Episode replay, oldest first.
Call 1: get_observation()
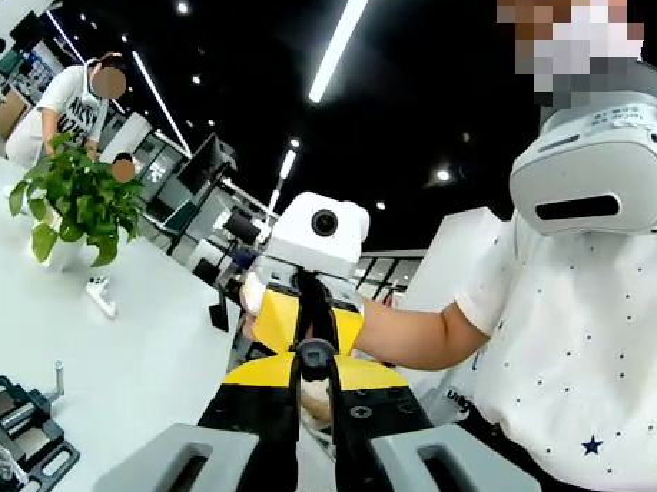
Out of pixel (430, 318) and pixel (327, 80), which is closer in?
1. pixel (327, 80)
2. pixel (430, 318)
2
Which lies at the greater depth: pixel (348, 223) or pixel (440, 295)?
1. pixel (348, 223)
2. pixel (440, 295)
2
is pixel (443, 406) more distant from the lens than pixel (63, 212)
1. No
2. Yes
2
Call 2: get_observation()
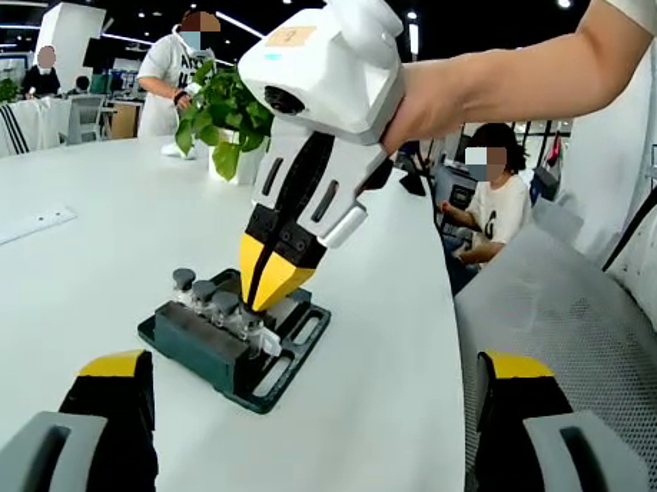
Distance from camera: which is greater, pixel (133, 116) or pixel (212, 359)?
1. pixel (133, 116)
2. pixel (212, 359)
1
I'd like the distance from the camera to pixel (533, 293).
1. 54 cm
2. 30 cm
2
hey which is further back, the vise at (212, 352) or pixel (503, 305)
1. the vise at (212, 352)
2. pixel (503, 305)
2
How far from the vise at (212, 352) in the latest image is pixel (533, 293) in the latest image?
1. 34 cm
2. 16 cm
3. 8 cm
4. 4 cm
1
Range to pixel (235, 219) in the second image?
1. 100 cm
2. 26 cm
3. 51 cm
3
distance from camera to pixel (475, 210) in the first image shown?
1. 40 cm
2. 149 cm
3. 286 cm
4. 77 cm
3
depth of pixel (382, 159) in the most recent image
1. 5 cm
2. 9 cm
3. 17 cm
3
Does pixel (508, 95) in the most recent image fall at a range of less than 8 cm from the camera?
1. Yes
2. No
2
